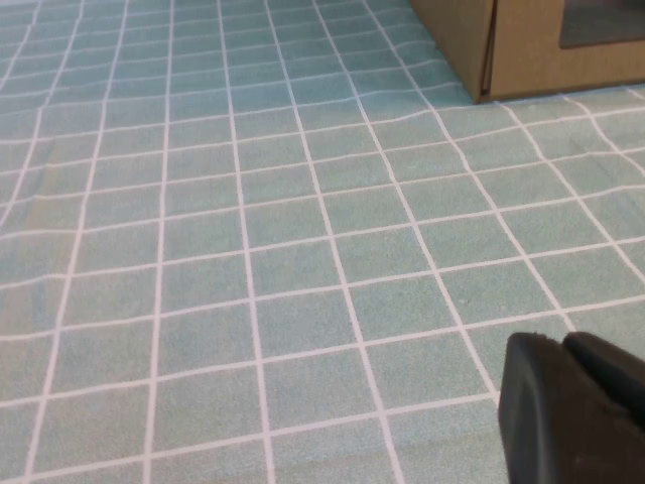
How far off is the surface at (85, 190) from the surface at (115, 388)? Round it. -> The surface at (115, 388) and the surface at (85, 190) sit about 17cm from each other.
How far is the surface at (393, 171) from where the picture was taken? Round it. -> The surface at (393, 171) lies at roughly 38cm from the camera.
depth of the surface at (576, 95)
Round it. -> Along the camera's viewing axis, the surface at (576, 95) is 43cm out.
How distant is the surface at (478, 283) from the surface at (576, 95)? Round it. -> In the real scene, the surface at (576, 95) and the surface at (478, 283) are separated by 20cm, point to point.
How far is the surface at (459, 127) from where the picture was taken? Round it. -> Relative to the camera, the surface at (459, 127) sits at a depth of 41cm.
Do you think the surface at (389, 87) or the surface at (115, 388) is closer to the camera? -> Comparing the surface at (389, 87) with the surface at (115, 388), the nearer to the camera is the surface at (115, 388).
